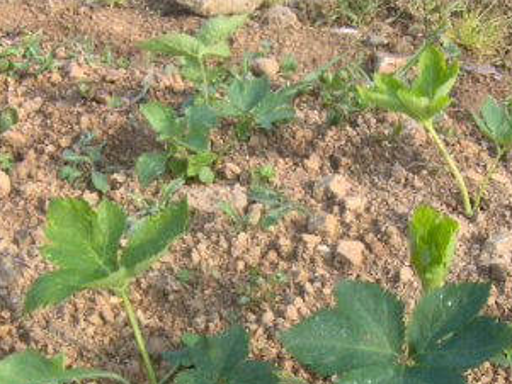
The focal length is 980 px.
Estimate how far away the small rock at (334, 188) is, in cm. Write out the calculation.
Edges: (313, 187), (350, 187)
Physical size ≈ 3.3 cm
Size in the image = 350 - 313 = 37 px
Distance from the camera = focal length * physical size / size in the image = 980 * 3.3 / 37 = 87.4 cm
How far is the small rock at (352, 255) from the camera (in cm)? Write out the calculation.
Edges: (335, 252), (365, 252)
Physical size ≈ 2.5 cm
Size in the image = 365 - 335 = 30 px
Distance from the camera = focal length * physical size / size in the image = 980 * 2.5 / 30 = 81.7 cm
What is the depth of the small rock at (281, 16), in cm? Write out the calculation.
Edges: (263, 14), (298, 19)
Physical size ≈ 4.0 cm
Size in the image = sqrt((298 - 263)^2 + (19 - 14)^2) = 35 px
Distance from the camera = focal length * physical size / size in the image = 980 * 4.0 / 35 = 112.0 cm
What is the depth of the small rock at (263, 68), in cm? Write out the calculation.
Edges: (250, 67), (279, 67)
Physical size ≈ 3.1 cm
Size in the image = 279 - 250 = 29 px
Distance from the camera = focal length * physical size / size in the image = 980 * 3.1 / 29 = 104.8 cm
